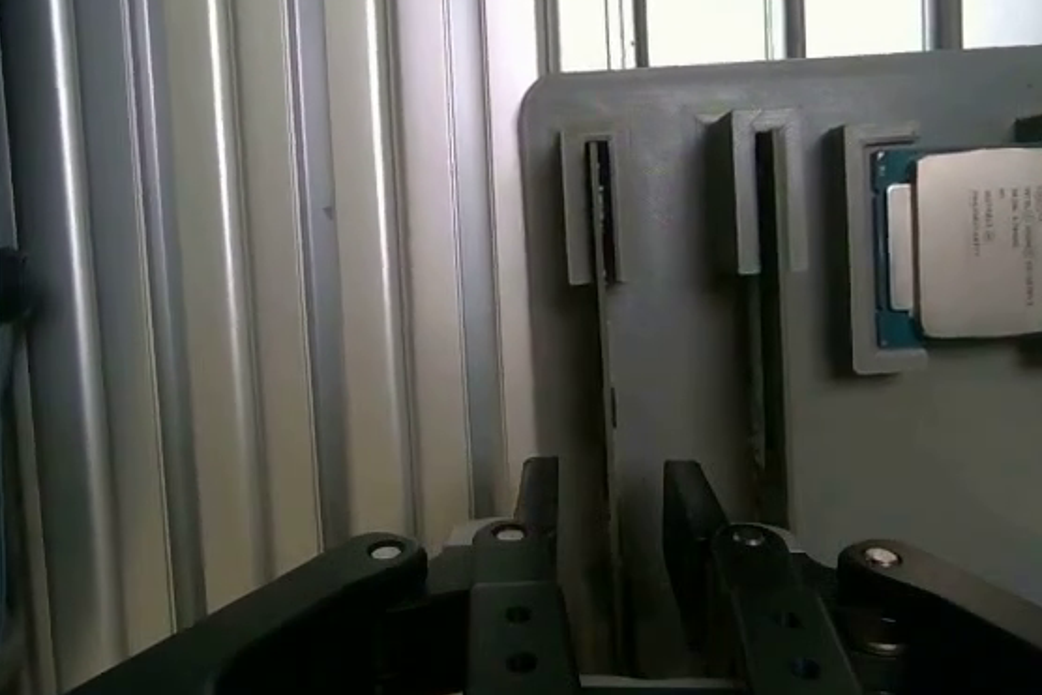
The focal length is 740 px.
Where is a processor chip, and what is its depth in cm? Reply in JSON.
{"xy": [997, 212], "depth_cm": 16.4}
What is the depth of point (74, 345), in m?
0.191
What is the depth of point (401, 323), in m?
0.192
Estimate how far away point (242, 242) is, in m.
0.191
